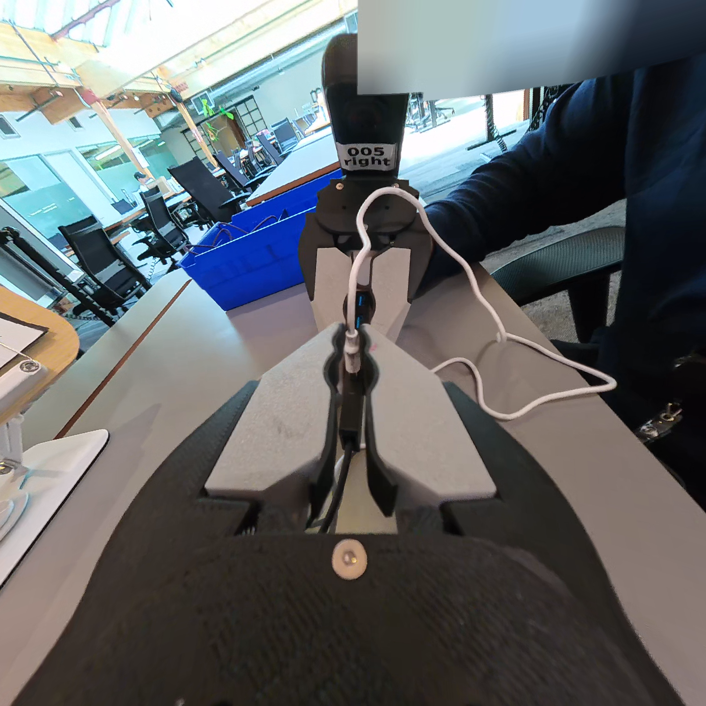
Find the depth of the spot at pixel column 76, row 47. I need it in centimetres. It's about 483.2 centimeters away.
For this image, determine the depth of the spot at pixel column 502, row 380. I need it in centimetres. Approximately 22.6 centimeters.
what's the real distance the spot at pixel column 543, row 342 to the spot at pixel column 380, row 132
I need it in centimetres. My estimate is 19.4 centimeters.
